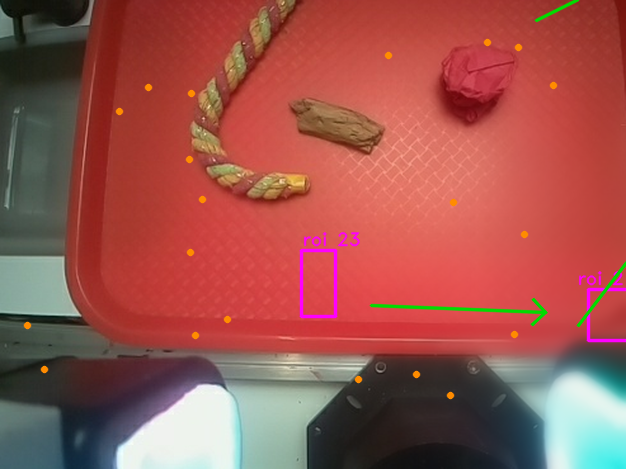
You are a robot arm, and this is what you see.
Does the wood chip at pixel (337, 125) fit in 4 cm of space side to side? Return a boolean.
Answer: true
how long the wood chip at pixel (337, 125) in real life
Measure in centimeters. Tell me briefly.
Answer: Looks like 6.6 cm.
